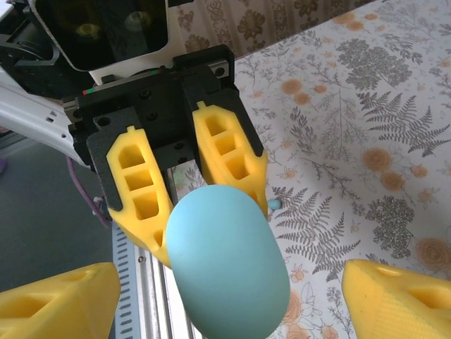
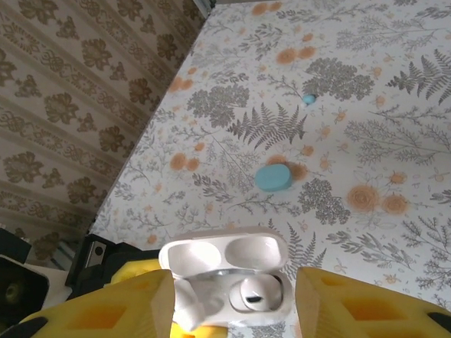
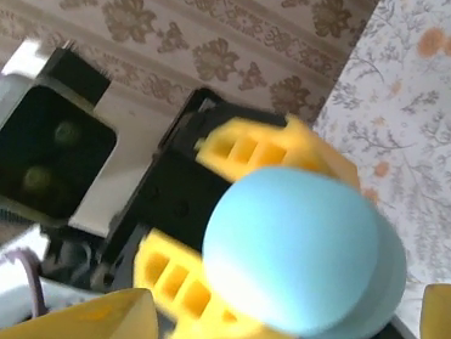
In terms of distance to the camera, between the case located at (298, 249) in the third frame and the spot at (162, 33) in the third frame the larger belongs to the spot at (162, 33) in the third frame.
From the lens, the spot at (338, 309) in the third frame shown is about 110 mm away.
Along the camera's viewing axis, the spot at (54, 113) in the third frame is 167 mm out.
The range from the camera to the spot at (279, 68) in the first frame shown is 575 mm.
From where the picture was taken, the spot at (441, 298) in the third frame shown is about 81 mm away.
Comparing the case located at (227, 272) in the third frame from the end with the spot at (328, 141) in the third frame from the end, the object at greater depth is the spot at (328, 141) in the third frame from the end.
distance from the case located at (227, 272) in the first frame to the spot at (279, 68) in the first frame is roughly 552 mm
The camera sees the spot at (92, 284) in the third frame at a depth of 200 mm.
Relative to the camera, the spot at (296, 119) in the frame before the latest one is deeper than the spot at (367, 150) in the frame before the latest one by 81 mm.
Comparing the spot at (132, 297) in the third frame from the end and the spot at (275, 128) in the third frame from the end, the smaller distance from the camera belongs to the spot at (132, 297) in the third frame from the end.
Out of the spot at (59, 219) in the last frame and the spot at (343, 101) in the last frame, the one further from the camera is the spot at (343, 101) in the last frame.
